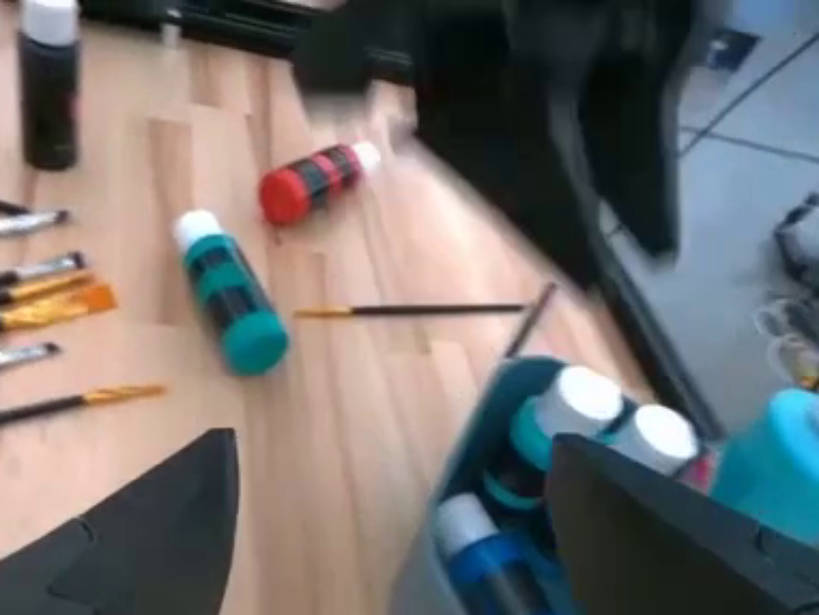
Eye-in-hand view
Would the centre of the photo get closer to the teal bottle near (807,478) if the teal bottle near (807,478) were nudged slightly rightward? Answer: no
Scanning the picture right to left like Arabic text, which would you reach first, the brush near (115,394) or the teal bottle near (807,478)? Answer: the teal bottle
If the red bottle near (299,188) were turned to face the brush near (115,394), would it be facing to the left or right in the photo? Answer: left
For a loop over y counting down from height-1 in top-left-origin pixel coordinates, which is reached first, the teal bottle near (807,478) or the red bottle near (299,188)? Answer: the teal bottle
